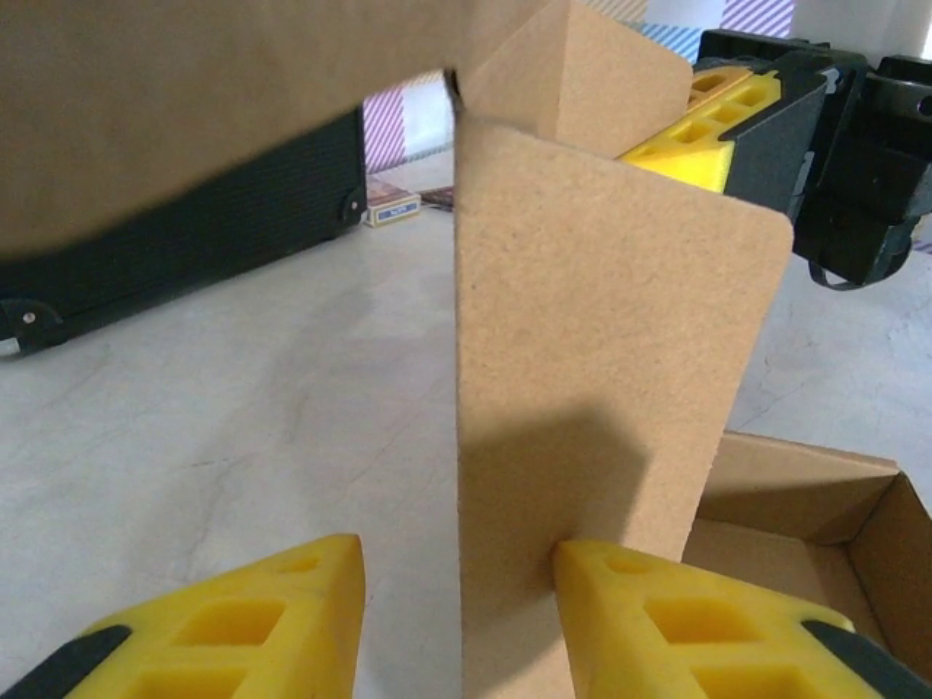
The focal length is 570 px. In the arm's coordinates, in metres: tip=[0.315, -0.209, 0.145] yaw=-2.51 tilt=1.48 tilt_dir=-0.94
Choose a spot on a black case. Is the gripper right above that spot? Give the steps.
Black case: pixel (289, 200)
Spot straight below the gripper: (462, 567)
Offset right in the picture ≈ -0.131 m
Offset up in the picture ≈ 0.378 m
Picture right, in the arm's axes = (cos(yaw), sin(yaw)) = (cos(-2.51), sin(-2.51)) = (-0.807, -0.590)
Picture up, in the arm's axes = (-sin(yaw), cos(yaw)) = (0.590, -0.807)
Move = offset right × picture right + offset up × picture up = -0.131 × (-0.807, -0.590) + 0.378 × (0.590, -0.807) = (0.329, -0.228) m
New position = tip + move = (0.315, -0.209) + (0.329, -0.228) = (0.644, -0.437) m
Length of the move = √(0.329² + (-0.228)²) = 0.400 m
Lined up (within 0.02 m)? 0.400 ≥ 0.02, so no
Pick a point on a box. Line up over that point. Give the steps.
Box: pixel (826, 527)
Spot straight below the gripper: (462, 567)
Offset right in the picture ≈ 0.160 m
Offset up in the picture ≈ 0.107 m
Picture right, in the arm's axes = (cos(yaw), sin(yaw)) = (cos(-2.51), sin(-2.51)) = (-0.807, -0.590)
Picture up, in the arm's axes = (-sin(yaw), cos(yaw)) = (0.590, -0.807)
Move = offset right × picture right + offset up × picture up = 0.160 × (-0.807, -0.590) + 0.107 × (0.590, -0.807) = (-0.066, -0.181) m
New position = tip + move = (0.315, -0.209) + (-0.066, -0.181) = (0.249, -0.390) m
Length of the move = √((-0.066)² + (-0.181)²) = 0.193 m
Lined up already (within 0.02 m)? 0.193 ≥ 0.02, so no
